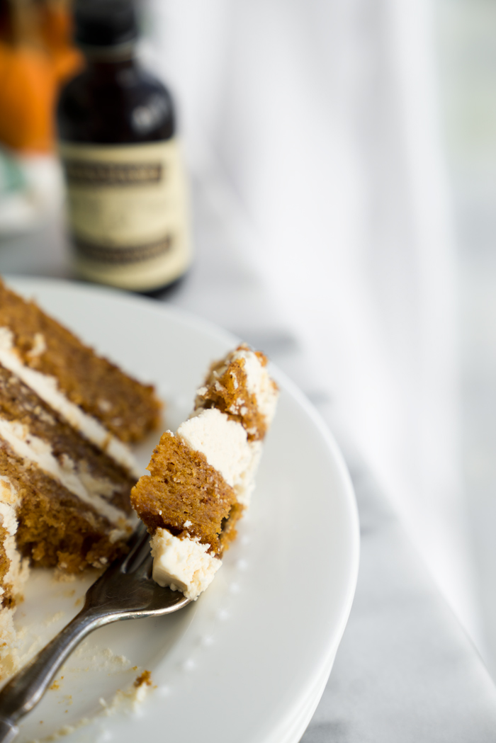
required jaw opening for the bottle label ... 5.2 centimetres
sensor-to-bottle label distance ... 31.7 centimetres
